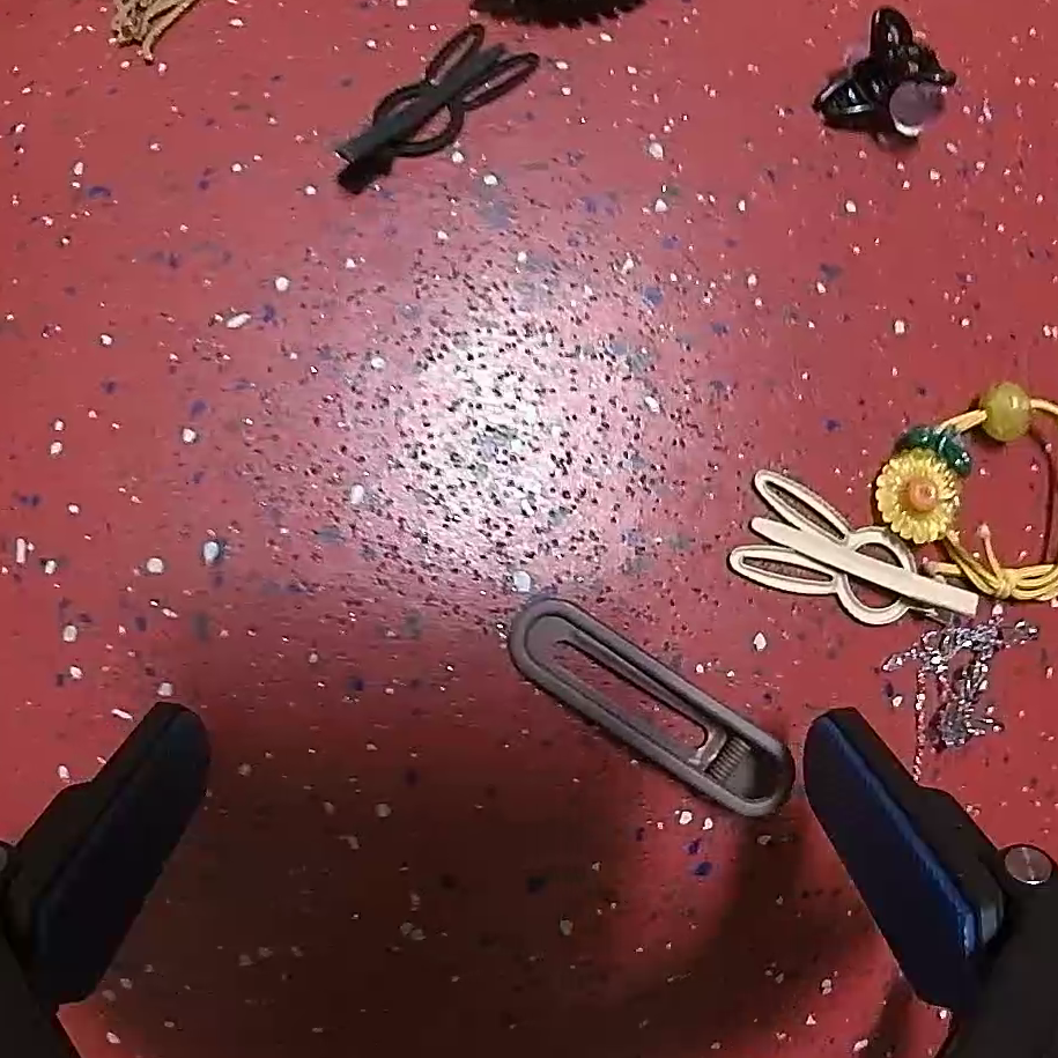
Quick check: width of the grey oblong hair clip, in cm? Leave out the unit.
1.6
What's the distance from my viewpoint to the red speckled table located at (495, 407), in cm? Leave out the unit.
13.2
